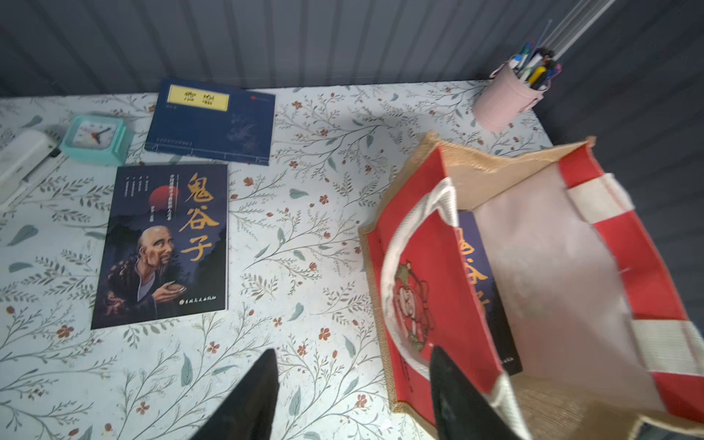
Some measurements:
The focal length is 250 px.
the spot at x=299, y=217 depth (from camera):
41 cm.
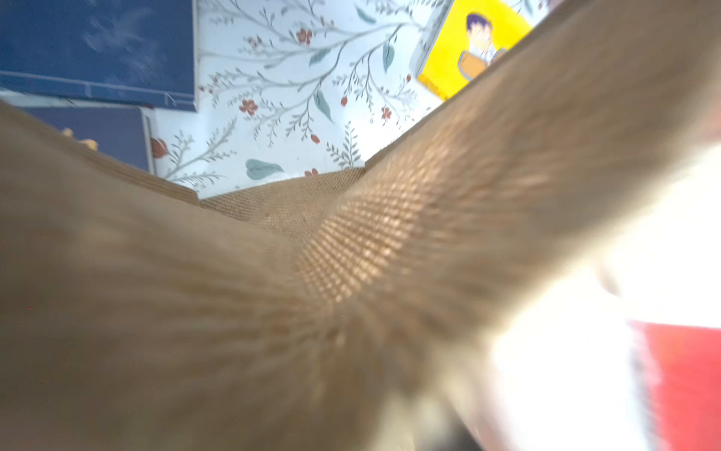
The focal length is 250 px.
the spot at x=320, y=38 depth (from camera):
26 cm.
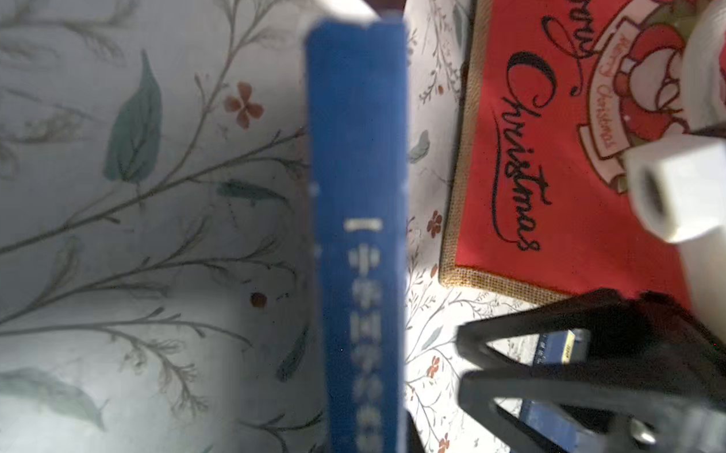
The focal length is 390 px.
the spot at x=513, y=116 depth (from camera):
23 cm.
